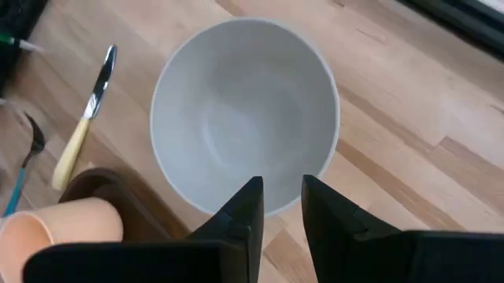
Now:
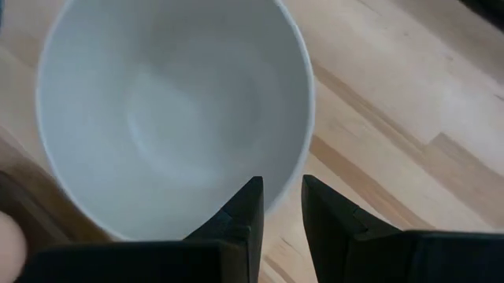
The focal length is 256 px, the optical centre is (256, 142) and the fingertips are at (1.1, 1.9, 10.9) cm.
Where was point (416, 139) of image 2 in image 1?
[425, 141]
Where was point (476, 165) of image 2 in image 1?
[479, 161]
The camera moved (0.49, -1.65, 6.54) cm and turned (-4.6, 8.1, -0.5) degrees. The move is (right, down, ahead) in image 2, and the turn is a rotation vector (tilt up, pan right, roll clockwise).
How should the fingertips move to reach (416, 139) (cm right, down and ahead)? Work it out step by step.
In image 1: (425, 141)
Lens distortion: small
Without the rotation = (425, 141) rotated by (4.6, -8.1, 0.5) degrees = (378, 122)
Shift in x = 378 − 416 = -38 px
Pixels from centre = 378 − 256 = 122 px
Depth = (focal length × move right − pixels from centre × move ahead) / shift = (256 × 0.49 − 122 × 6.54) / (-38) = (125.44 − 797.88) / (-38) = -672.44 / (-38) = 17.7 cm
Right of the camera = (x − centre x) × depth / focal length = (416 − 256) × 17.7 / 256 = 11.1 cm
Down from the camera = (y − centre y) × depth / focal length = (139 − 142) × 17.7 / 256 = -0.2 cm
From the fingertips = (right, down, depth) − fingertips = (11.1, -0.2, 17.7) − (1.1, 1.9, 10.9) = (10.0, -2.1, 6.8) cm
Between the fingers? no
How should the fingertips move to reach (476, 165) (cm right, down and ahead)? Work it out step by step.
In image 1: (479, 161)
Lens distortion: small
Without the rotation = (479, 161) rotated by (4.6, -8.1, 0.5) degrees = (421, 141)
Shift in x = 421 − 476 = -55 px
Pixels from centre = 421 − 256 = 165 px
Depth = (focal length × move right − pixels from centre × move ahead) / shift = (256 × 0.49 − 165 × 6.54) / (-55) = (125.44 − 1079.1) / (-55) = -953.66 / (-55) = 17.3 cm
Right of the camera ≈ 15.1 cm
Down from the camera ≈ 1.6 cm
From the fingertips = (right, down, depth) − fingertips = (15.1, 1.6, 17.3) − (1.1, 1.9, 10.9) = (14.0, -0.3, 6.4) cm
Between the fingers? no
